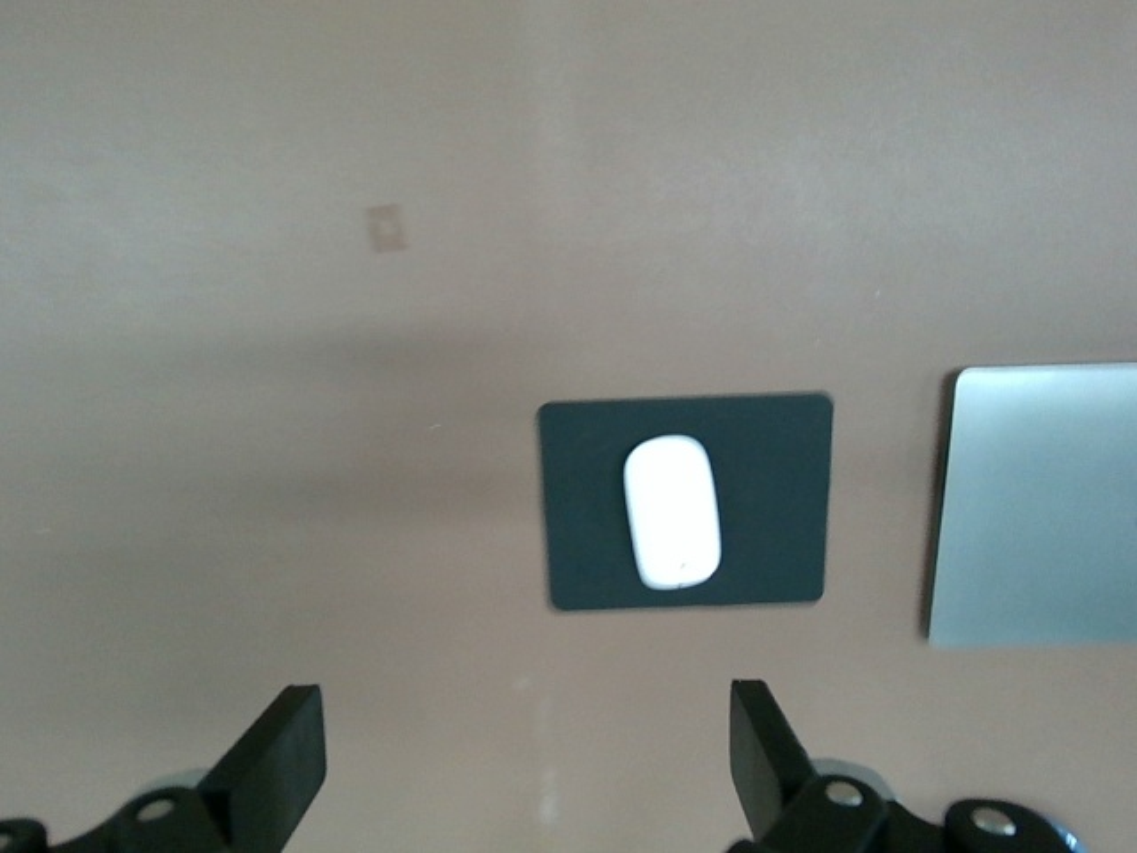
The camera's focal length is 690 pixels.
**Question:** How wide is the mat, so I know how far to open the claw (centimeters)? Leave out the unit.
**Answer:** 20.9

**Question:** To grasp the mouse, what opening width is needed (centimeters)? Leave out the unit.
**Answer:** 6.5

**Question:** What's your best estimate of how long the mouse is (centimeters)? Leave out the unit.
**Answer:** 11.5

